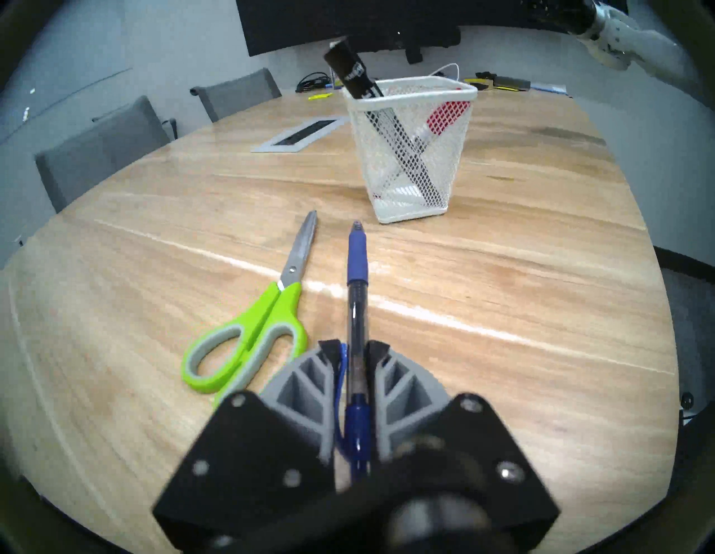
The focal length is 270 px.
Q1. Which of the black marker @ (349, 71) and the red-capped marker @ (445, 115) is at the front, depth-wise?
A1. Looks like the black marker.

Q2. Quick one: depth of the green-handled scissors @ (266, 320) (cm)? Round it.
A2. Its depth is about 17 centimeters.

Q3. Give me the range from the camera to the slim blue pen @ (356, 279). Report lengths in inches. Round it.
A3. The depth is 6 inches.

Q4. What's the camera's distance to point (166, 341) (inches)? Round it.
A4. 7 inches, roughly.

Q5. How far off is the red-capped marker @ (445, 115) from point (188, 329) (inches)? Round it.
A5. Roughly 10 inches.

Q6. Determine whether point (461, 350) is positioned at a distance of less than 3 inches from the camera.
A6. No

